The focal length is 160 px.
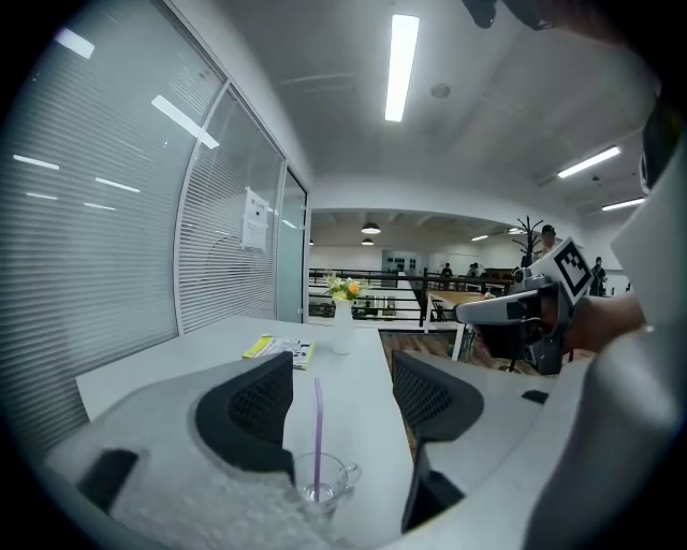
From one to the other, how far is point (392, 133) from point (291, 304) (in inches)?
126.97

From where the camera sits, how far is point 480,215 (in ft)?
7.79

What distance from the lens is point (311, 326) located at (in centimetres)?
95.8

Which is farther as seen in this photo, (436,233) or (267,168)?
(436,233)

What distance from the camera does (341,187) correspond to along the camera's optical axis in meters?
2.69

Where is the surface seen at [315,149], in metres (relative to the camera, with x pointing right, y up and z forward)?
(-0.517, 2.335, 2.563)

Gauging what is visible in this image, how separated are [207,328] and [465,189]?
3.96 meters

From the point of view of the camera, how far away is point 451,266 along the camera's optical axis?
13.301ft

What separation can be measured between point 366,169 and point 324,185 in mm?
818

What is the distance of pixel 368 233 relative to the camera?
14.124 feet

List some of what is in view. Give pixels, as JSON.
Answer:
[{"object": "straw", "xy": [319, 419]}, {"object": "glass cup", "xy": [326, 485]}]

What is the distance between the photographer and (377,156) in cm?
256.8

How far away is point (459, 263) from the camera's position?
13.118ft

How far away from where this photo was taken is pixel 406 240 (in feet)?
13.88

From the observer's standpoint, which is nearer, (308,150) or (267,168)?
(267,168)

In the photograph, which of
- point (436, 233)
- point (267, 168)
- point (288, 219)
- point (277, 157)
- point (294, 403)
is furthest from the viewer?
point (436, 233)

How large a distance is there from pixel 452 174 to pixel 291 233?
120.85 inches

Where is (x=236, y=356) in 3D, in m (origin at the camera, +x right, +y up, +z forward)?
(-0.436, -0.335, 0.555)
